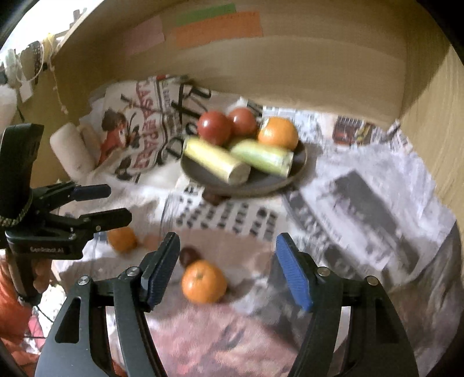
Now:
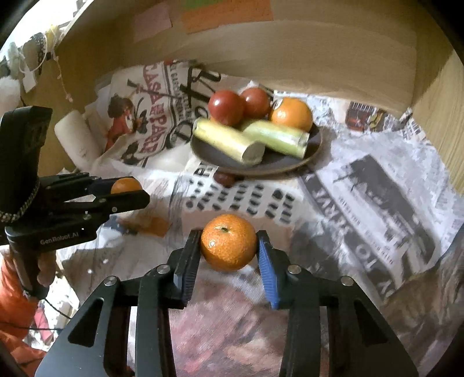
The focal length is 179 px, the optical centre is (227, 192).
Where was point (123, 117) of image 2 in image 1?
[116, 131]
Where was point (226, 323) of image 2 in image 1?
[213, 330]
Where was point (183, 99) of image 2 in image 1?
[174, 115]
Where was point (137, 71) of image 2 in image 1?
[130, 86]
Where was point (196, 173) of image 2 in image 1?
[185, 191]
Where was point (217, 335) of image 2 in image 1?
[205, 341]
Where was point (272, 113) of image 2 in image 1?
[259, 133]
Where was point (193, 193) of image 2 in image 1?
[183, 211]
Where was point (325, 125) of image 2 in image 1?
[312, 141]
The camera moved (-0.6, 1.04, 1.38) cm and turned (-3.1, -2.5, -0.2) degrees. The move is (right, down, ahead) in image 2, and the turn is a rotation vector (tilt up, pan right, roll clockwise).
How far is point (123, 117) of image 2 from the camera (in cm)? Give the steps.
In image 1: (116, 131)
Lens distortion: too large to triangulate
Depth by eye: about 34.9 cm
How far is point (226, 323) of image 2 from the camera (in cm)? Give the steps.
In image 1: (213, 330)
Lens distortion: too large to triangulate
Depth by eye: about 10.4 cm
